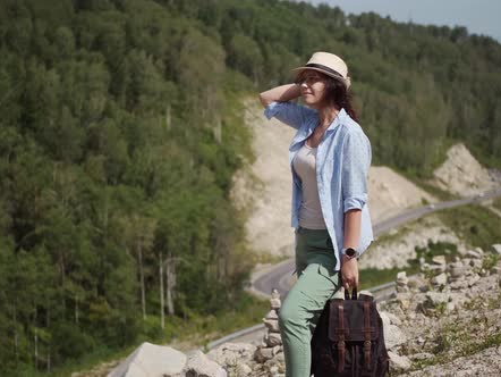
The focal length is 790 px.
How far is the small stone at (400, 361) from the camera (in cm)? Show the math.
Edges: (389, 361), (411, 361)
Physical size: about 25.5 cm
Size in pixels = 411 - 389 = 22 px
Depth = focal length * physical size / size in pixels = 790 * 25.5 / 22 = 915.7 cm
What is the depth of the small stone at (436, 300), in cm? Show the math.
Edges: (424, 300), (448, 300)
Physical size: about 39.5 cm
Size in pixels = 448 - 424 = 24 px
Depth = focal length * physical size / size in pixels = 790 * 39.5 / 24 = 1300.2 cm
